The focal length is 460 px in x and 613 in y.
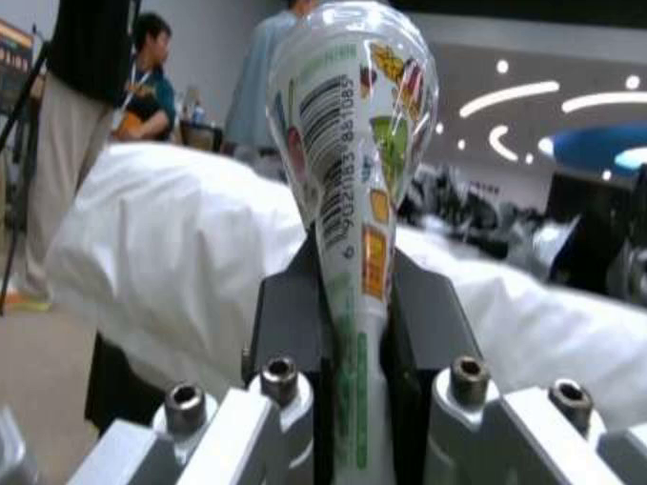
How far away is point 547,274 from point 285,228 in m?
0.268

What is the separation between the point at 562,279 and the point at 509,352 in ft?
0.322

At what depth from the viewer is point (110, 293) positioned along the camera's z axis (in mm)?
580

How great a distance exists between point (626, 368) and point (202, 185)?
45.7 centimetres

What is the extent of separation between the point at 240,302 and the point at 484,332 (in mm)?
247

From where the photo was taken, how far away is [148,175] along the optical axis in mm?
621

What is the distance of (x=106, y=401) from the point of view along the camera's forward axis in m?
0.684

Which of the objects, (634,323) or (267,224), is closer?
(634,323)

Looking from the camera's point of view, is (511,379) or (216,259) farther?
(216,259)

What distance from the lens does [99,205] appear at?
630 millimetres

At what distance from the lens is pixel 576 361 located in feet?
1.218

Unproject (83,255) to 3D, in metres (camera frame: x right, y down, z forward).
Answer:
(-0.318, 0.014, 0.610)

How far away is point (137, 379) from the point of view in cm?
61.5

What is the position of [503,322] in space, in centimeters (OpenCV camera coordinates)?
(15.8, 5.3, 40.8)

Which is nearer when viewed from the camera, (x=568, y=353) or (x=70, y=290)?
(x=568, y=353)

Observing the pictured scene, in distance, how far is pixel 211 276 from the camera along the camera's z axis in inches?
20.43

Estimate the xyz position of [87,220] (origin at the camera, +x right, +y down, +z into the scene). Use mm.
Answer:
(-321, -22, 629)

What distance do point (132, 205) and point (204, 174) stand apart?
102 millimetres

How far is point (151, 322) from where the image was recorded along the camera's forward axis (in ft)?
1.792

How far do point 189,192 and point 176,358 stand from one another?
15.3 centimetres

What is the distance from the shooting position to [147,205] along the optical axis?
596 mm
